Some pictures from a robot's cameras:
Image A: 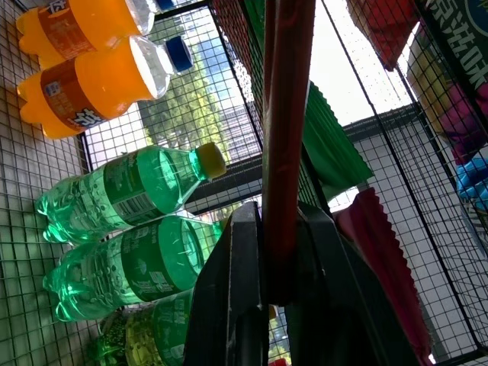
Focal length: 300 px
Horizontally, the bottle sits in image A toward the left.
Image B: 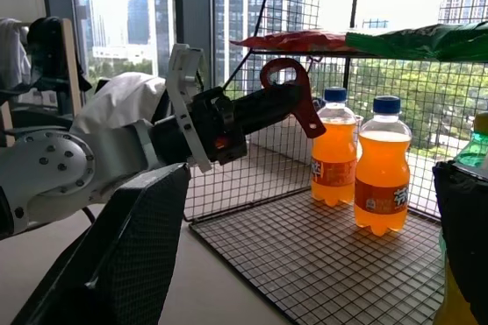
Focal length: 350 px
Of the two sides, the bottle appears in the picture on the right.
